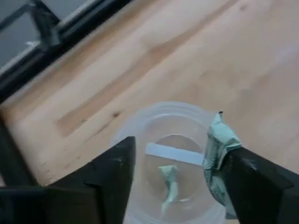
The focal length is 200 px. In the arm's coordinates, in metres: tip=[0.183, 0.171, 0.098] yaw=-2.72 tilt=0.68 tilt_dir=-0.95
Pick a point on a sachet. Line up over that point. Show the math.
Sachet: at (218, 155)
Spot straight below the gripper: (187, 163)
Offset right in the image ~ 0.020 m
Offset up in the image ~ -0.005 m (measured parallel to the ground, though from here the point appears above the landing spot)
Image right, in the arm's axes = (cos(yaw), sin(yaw)) = (cos(-2.72), sin(-2.72)) = (-0.912, -0.409)
Image up, in the arm's axes = (-sin(yaw), cos(yaw)) = (0.409, -0.912)
Move = offset right * image right + offset up * image up = 0.020 * (-0.912, -0.409) + (-0.005) * (0.409, -0.912) = (-0.020, -0.004) m
New position = tip + move = (0.183, 0.171) + (-0.020, -0.004) = (0.163, 0.167) m
Length of the move = sqrt((-0.020)**2 + (-0.004)**2) = 0.02040 m
Lined up to begin with (within 0.02 m)? 0.02040 >= 0.02, so no
